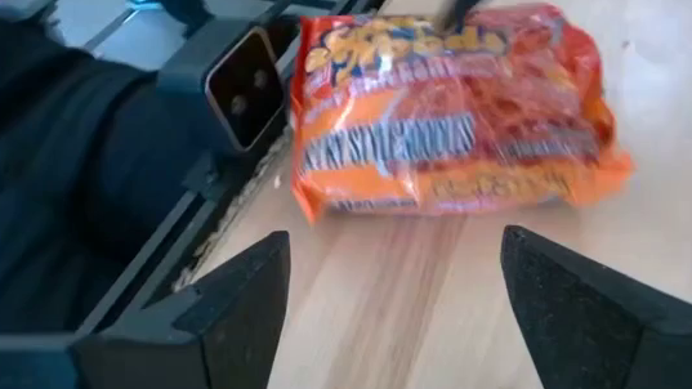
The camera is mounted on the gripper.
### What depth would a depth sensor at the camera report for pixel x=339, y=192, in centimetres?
15.2 cm

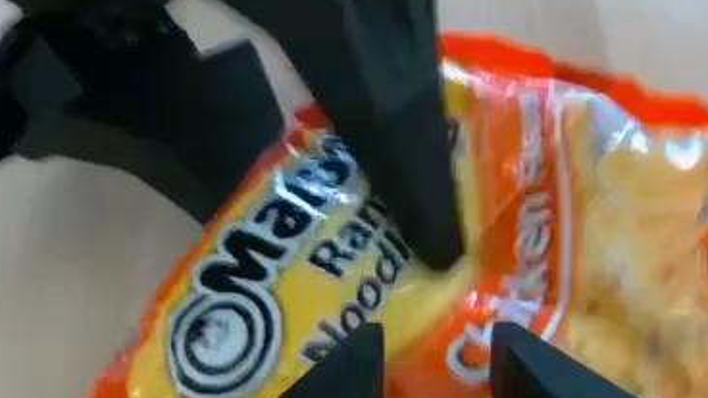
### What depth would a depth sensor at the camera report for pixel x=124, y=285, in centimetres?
18.3 cm

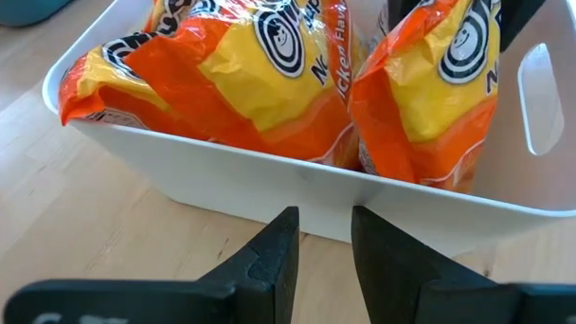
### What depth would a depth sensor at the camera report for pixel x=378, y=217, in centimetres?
9.4 cm

